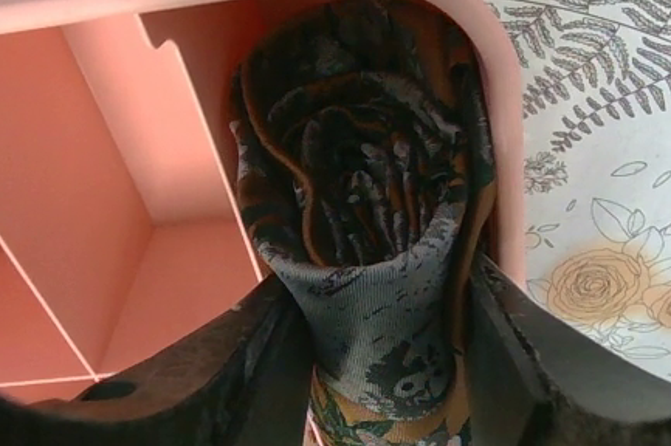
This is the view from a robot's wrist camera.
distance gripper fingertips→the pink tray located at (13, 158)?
Close to 10.4 cm.
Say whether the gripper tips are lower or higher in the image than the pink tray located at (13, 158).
In the image, the gripper tips appear lower than the pink tray located at (13, 158).
